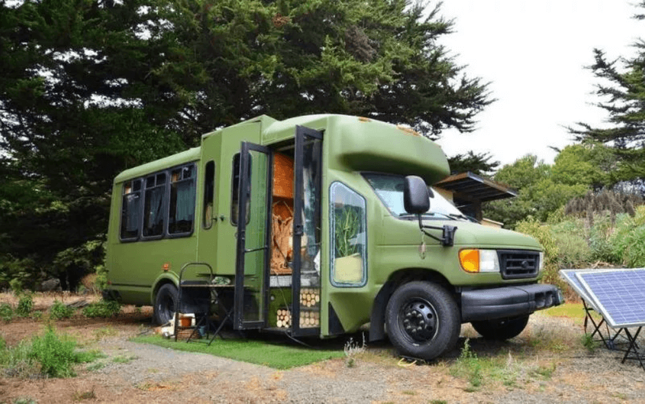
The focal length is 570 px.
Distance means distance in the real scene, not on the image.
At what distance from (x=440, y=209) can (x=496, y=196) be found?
13.4m

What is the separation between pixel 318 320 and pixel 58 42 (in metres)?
8.03

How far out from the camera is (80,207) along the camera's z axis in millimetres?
17234

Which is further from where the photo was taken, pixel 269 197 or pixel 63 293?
pixel 63 293

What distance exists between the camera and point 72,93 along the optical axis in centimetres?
1408

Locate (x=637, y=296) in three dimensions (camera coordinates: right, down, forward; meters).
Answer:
(3.41, 1.02, 6.17)

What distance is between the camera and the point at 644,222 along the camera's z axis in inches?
590

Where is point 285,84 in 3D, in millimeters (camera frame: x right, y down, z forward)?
(-1148, -3657, 17688)

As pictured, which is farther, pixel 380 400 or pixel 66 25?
pixel 66 25

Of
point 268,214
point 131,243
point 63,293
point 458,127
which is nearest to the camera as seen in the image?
point 268,214

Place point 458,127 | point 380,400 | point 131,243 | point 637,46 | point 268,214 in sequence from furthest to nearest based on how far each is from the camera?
point 637,46 > point 458,127 > point 131,243 > point 268,214 > point 380,400

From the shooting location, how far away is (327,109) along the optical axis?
17.9m

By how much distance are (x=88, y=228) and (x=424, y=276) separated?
528 inches

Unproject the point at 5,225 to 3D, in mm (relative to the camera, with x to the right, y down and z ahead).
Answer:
(-8254, 620, 14812)

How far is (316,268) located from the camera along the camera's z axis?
686 cm

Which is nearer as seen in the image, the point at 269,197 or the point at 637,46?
the point at 269,197

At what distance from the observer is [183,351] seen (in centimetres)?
716

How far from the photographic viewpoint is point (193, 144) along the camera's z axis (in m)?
17.5

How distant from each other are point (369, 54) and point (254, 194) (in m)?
13.1

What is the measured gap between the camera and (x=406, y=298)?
6195 millimetres

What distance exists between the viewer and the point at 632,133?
34.1 meters

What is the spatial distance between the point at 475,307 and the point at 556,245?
33.8 ft

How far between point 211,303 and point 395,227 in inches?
129
